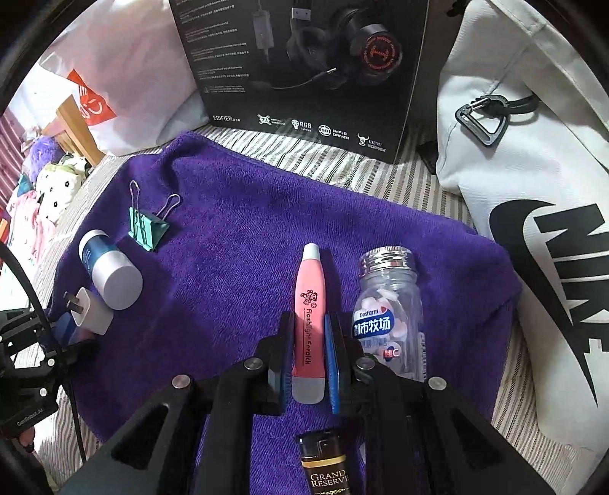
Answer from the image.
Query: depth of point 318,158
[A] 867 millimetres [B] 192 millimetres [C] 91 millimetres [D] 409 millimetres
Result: B
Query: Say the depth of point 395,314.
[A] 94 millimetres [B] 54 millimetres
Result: A
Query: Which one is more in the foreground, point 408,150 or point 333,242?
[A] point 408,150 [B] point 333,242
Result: B
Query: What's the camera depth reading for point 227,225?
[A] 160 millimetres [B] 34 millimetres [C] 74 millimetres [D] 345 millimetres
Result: A
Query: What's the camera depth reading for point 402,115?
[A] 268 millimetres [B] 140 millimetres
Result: B
